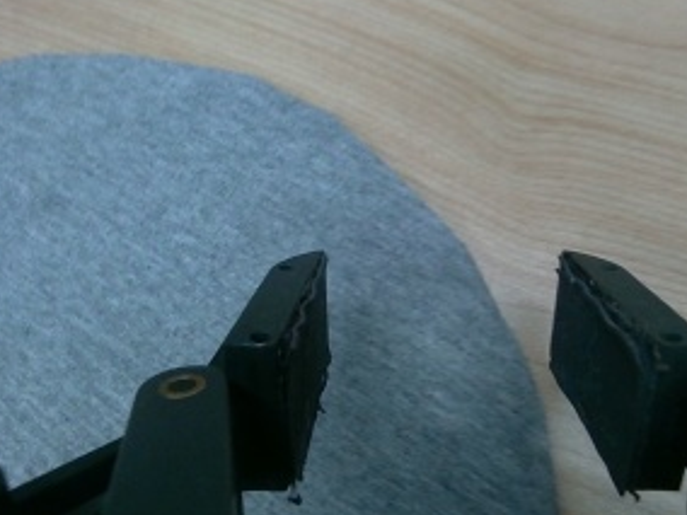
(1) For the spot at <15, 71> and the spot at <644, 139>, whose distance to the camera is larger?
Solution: the spot at <15, 71>
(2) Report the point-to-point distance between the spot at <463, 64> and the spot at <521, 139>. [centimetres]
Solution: 2.8 cm
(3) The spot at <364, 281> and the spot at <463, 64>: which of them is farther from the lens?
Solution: the spot at <463, 64>
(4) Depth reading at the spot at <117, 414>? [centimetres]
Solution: 12.3 cm
